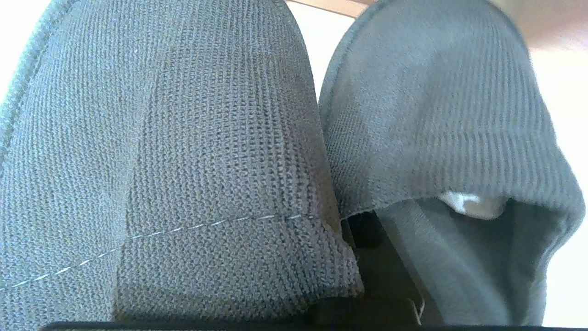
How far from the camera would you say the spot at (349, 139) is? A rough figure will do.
11 cm.
